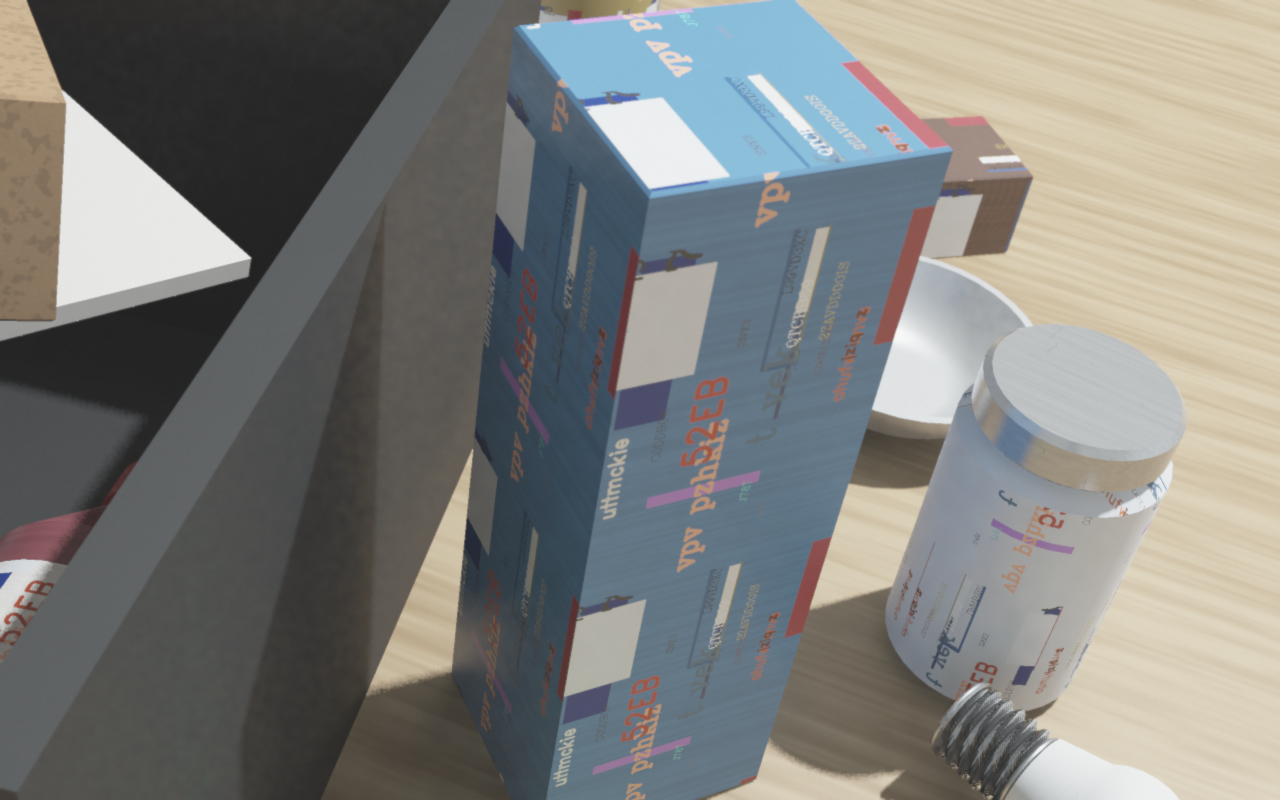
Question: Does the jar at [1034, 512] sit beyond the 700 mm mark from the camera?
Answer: No.

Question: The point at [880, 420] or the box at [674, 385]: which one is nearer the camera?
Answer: box at [674, 385]

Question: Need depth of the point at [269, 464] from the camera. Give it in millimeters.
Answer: 297

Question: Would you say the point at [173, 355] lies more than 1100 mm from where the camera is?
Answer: No.

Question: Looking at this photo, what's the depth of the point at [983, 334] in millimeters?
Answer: 591

